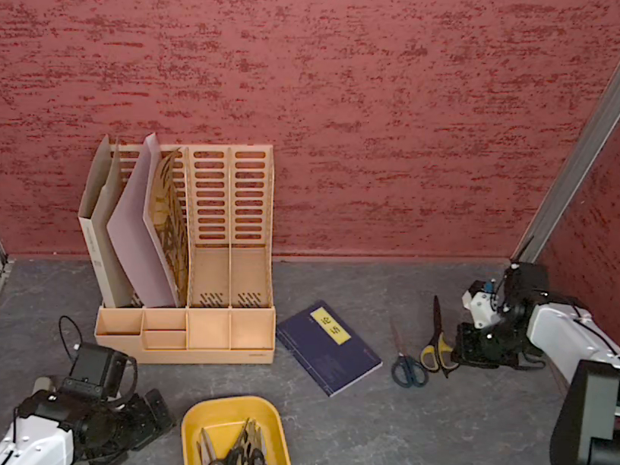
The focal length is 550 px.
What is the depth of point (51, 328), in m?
1.112
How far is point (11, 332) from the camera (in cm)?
112.1
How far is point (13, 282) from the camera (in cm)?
120.2
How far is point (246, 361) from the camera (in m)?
1.056
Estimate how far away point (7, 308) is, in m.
1.146
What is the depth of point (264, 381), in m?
1.038
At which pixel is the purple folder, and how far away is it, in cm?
(130, 230), 95.7 cm
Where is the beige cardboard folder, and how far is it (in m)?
(105, 259), 0.929 m
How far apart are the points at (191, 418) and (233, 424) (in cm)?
8.3
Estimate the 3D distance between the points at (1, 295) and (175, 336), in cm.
42.9
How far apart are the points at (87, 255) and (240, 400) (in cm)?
35.5
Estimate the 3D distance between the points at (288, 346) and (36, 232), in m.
0.612
